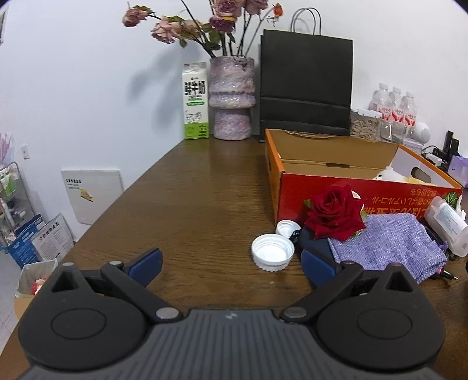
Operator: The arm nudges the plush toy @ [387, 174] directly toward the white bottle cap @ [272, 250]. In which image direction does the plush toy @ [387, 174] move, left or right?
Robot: left
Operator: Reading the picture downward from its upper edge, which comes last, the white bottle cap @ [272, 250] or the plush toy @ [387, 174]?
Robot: the white bottle cap
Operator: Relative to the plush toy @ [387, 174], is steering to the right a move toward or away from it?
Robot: toward
